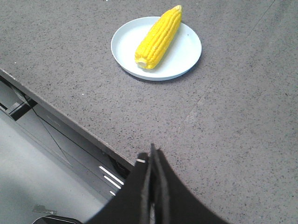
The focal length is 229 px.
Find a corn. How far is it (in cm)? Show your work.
Pixel: (158, 37)
Edge pixels: (150, 29), (170, 43)
Apparent size = √((170 − 150)² + (43 − 29)²) = 24 px
True size ≈ 4.8 cm
Depth = focal length × true size ÷ apparent size = 229 × 4.8 ÷ 24 = 45.8 cm
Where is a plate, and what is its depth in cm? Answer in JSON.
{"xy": [126, 44], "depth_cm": 49.0}
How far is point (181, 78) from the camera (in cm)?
44.5
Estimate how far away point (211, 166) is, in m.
0.346
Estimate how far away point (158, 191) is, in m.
0.081
